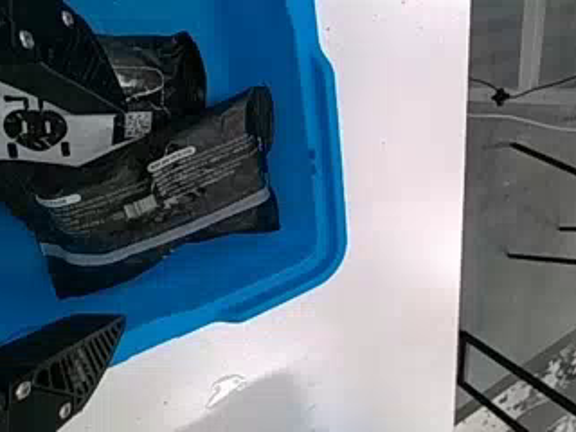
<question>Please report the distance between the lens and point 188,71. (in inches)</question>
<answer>7.8 inches</answer>
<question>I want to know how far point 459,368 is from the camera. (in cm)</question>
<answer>203.9 centimetres</answer>
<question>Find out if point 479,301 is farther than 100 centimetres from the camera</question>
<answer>yes</answer>
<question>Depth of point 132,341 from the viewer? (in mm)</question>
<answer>191 millimetres</answer>
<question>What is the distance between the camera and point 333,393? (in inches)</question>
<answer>15.3 inches</answer>
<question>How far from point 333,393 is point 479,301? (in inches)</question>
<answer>71.1 inches</answer>
